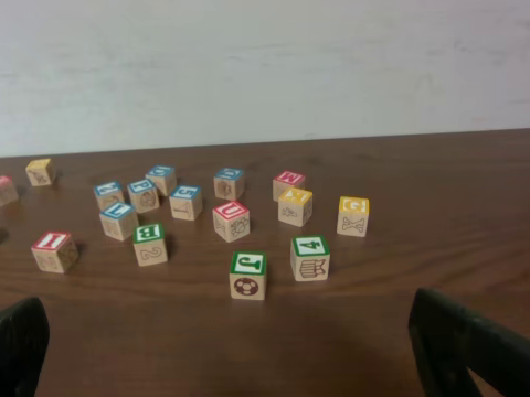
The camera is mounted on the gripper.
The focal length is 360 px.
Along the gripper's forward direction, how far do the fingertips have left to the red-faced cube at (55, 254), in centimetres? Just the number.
22.7
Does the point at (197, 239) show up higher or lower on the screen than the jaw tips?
higher
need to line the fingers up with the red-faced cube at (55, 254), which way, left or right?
left
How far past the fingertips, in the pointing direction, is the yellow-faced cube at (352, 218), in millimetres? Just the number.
262
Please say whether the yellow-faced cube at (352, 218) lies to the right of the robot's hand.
yes
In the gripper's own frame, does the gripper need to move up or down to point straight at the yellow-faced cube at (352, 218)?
down
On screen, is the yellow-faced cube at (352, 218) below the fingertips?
no
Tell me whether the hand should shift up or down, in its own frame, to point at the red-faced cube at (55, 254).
down
